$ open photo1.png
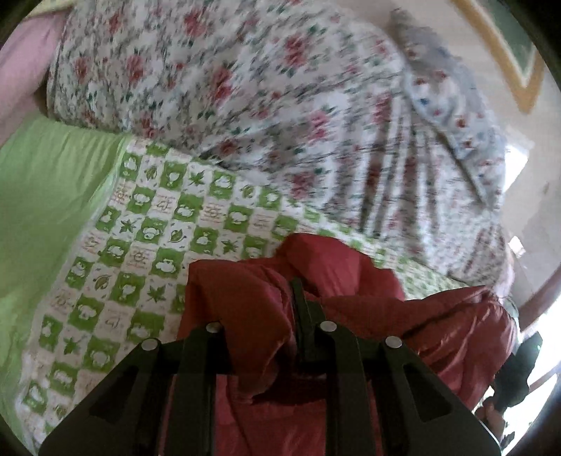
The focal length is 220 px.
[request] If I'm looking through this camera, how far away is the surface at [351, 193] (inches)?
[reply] I'd estimate 14.2 in.
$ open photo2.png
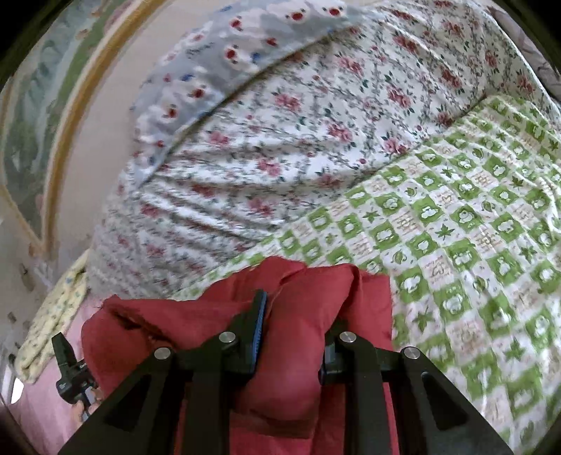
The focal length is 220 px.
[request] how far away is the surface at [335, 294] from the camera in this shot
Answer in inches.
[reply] Estimated at 4.2 in.
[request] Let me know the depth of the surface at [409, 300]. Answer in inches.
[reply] Roughly 8.7 in.
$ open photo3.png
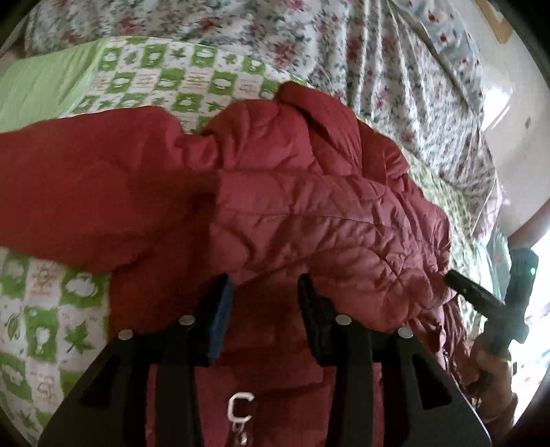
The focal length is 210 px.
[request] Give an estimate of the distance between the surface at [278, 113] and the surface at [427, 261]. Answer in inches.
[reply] Estimated: 10.9 in.
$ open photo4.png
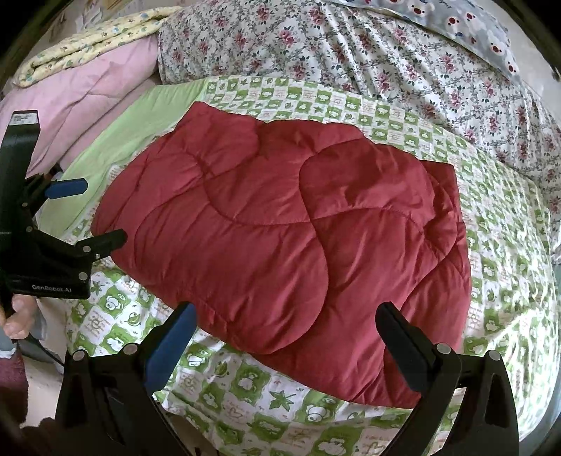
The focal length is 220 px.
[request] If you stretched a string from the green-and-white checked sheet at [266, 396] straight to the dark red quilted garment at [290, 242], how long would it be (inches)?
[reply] ~6.4 in
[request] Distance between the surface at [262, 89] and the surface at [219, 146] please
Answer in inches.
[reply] ~15.9 in
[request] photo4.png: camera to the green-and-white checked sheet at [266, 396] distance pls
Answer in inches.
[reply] The green-and-white checked sheet at [266, 396] sits about 7.1 in away.
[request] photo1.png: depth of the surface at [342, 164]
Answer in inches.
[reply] The depth is 12.7 in.
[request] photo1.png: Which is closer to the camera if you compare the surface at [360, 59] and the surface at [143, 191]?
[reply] The surface at [360, 59] is closer.
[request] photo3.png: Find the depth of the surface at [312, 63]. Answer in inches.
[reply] I'd say 11.1 in.
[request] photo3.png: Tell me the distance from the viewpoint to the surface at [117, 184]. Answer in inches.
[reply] About 4.9 in from the camera.
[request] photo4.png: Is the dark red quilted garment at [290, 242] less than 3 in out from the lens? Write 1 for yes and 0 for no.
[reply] 0
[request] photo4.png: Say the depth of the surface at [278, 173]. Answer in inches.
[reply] Around 8.3 in.
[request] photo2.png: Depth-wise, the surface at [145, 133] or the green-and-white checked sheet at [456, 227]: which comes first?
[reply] Pretty sure it's the green-and-white checked sheet at [456, 227].
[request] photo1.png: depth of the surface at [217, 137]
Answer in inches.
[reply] Roughly 11.7 in from the viewpoint.
